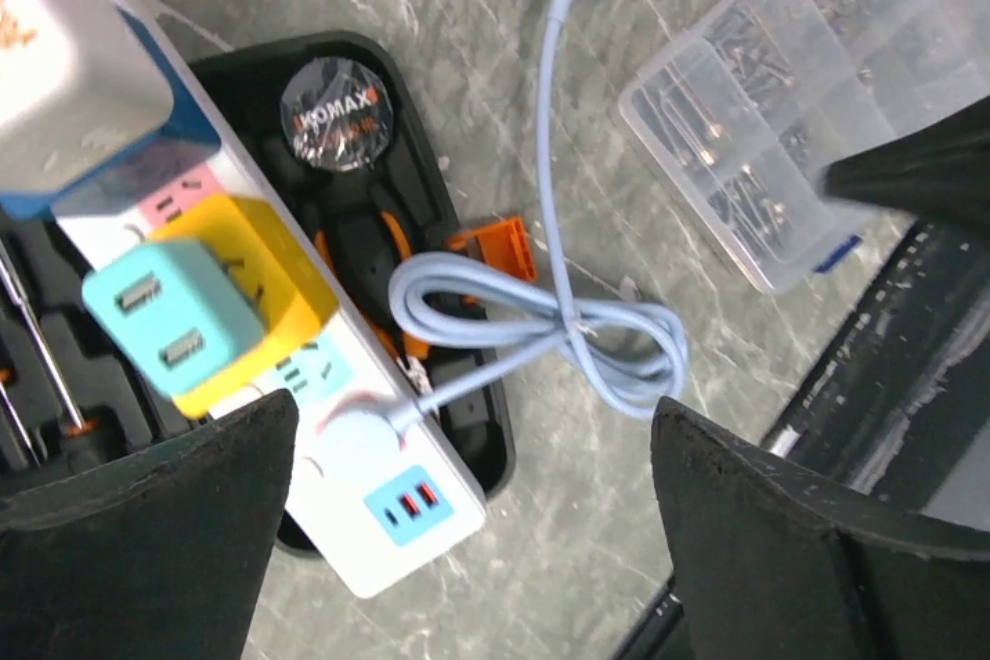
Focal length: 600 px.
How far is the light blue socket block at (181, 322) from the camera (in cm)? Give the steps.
Physical size ≈ 3.8 cm
Edge pixels: (128, 254), (219, 371)
Size in pixels = √((219 − 128)² + (371 − 254)²) = 148 px
Distance = focal length × physical size / size in pixels = 600 × 3.8 / 148 = 15.4 cm
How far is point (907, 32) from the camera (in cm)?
33.4
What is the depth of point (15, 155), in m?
0.153
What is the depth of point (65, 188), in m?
0.187
